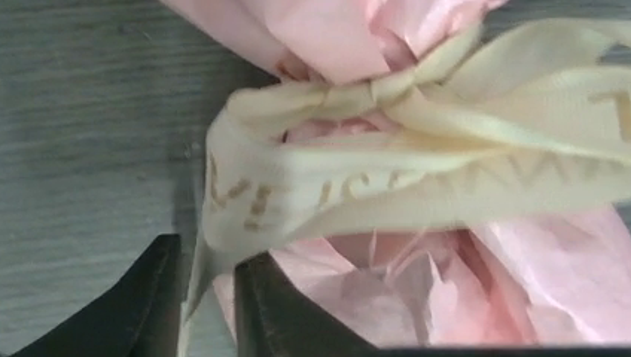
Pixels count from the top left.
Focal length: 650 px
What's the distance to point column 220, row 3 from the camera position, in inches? 4.2
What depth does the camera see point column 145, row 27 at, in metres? 0.146
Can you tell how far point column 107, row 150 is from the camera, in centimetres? 15.7
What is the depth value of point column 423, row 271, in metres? 0.143
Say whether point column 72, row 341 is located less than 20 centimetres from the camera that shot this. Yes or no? Yes
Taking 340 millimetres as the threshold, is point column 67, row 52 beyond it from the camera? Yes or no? No
